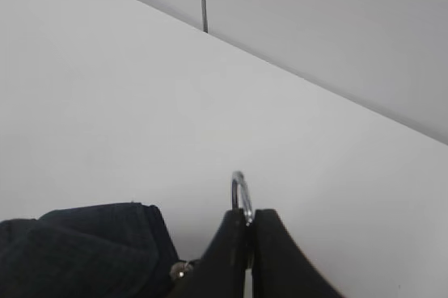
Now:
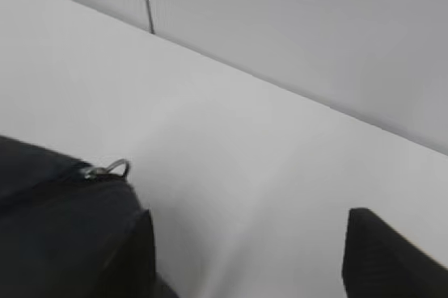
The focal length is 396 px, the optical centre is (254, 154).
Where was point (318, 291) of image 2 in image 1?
out of view
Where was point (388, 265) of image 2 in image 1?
on the gripper
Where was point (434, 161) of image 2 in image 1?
out of view
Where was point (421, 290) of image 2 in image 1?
on the gripper
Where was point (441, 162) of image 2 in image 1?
out of view
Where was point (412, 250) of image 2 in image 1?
on the gripper
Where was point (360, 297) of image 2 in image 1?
on the gripper
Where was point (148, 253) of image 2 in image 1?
on the gripper
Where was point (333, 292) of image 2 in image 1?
out of view
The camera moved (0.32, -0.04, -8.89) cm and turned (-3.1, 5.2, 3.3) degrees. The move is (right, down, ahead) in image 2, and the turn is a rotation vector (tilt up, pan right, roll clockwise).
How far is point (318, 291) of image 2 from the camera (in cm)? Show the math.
In image 1: out of view, so can't triangulate
Depth by eye ≈ 31.7 cm
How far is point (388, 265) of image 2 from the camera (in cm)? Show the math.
In image 1: it moves with the camera, so can't triangulate
Depth by eye ≈ 9.0 cm
